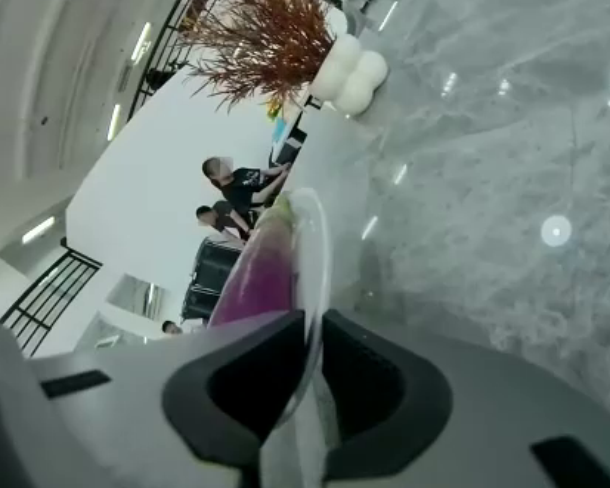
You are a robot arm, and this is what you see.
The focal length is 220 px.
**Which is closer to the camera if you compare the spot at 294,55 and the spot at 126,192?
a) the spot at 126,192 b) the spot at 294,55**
b) the spot at 294,55

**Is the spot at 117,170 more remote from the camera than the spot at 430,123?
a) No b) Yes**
b) Yes

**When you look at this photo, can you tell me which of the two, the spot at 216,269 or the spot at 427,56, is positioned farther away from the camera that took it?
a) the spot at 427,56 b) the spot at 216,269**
b) the spot at 216,269

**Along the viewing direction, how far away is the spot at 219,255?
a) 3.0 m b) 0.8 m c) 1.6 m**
a) 3.0 m

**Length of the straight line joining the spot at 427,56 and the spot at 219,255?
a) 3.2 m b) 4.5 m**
a) 3.2 m

